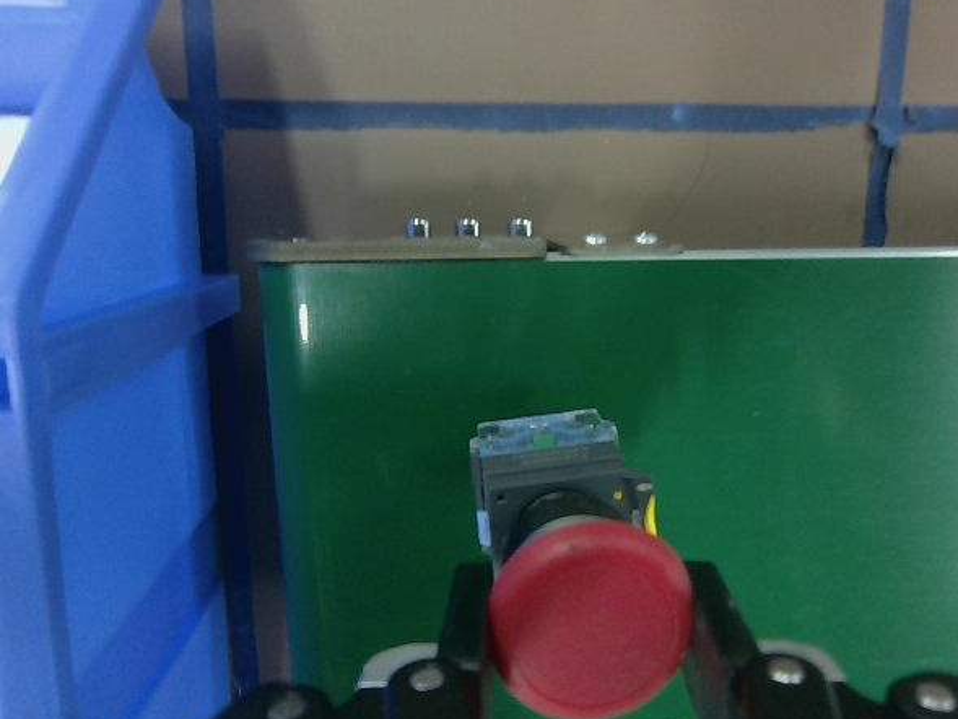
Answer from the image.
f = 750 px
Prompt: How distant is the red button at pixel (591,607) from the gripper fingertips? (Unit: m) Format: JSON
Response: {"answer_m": 0.026}

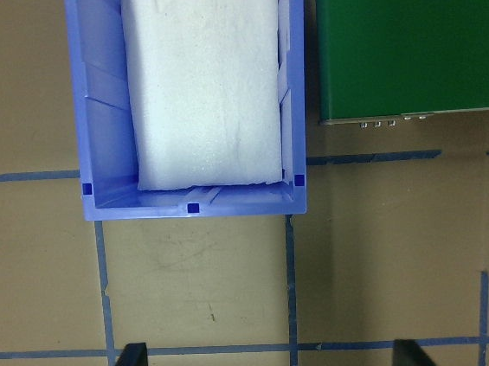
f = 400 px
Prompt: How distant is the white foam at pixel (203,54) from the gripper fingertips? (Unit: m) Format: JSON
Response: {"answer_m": 0.363}

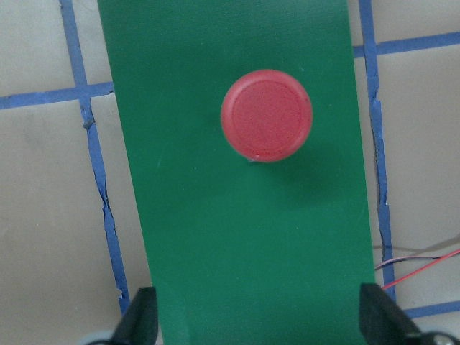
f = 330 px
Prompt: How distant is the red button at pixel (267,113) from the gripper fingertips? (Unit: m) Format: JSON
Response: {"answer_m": 0.090}

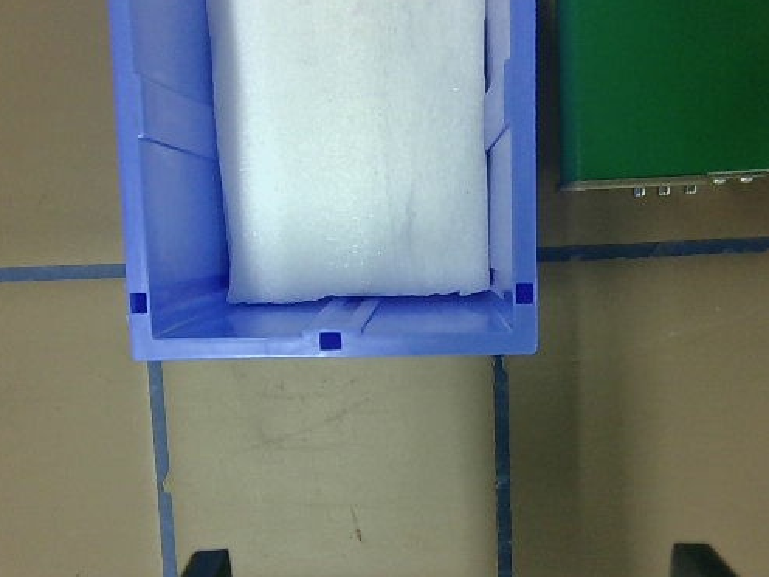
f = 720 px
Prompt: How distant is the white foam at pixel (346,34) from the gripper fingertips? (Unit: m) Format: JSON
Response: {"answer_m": 0.358}

